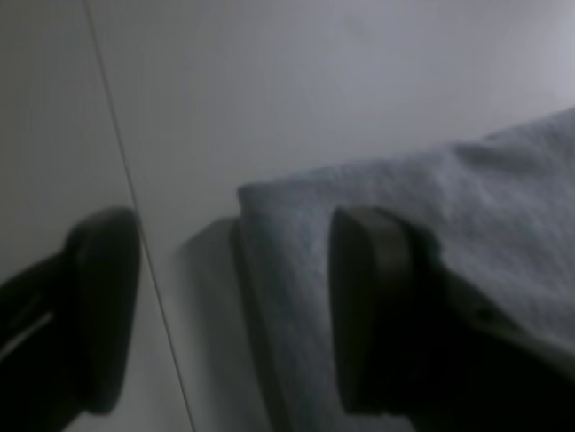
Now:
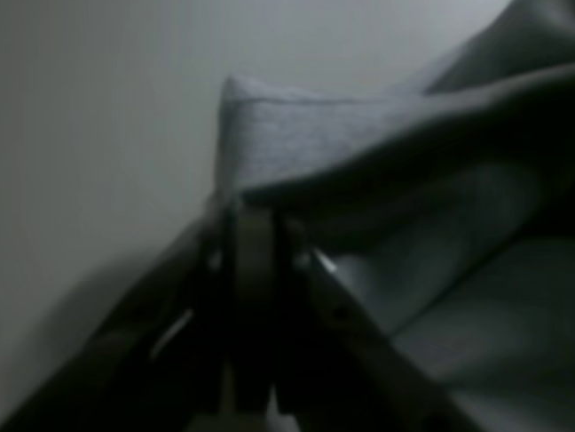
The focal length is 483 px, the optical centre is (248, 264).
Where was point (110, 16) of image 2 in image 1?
[313, 55]
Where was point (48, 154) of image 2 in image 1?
[260, 141]
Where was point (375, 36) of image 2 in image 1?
[508, 80]
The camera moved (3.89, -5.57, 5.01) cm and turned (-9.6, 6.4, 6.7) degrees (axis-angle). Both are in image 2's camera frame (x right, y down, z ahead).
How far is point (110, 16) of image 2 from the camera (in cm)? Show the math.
In image 1: (313, 55)
Lens distortion: small
With the camera's turn undone = (313, 55) rotated by (9.6, -6.4, -6.7) degrees = (230, -51)
Shift in x = 230 - 110 = 120 px
Pixels from centre = 230 - 248 = -18 px
Depth = (focal length * move right - pixels from centre * move ahead) / shift = (483 * 3.89 - (-18) * 5.01) / 120 = (1878.87 - (-90.18)) / 120 = 1969.05 / 120 = 16.4 cm
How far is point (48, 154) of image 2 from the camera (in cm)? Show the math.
In image 1: (260, 141)
Lens distortion: small
With the camera's turn undone = (260, 141) rotated by (9.6, -6.4, -6.7) degrees = (185, 52)
Shift in x = 185 - 48 = 137 px
Pixels from centre = 185 - 248 = -63 px
Depth = (focal length * move right - pixels from centre * move ahead) / shift = (483 * 3.89 - (-63) * 5.01) / 137 = (1878.87 - (-315.63)) / 137 = 2194.5 / 137 = 16.0 cm
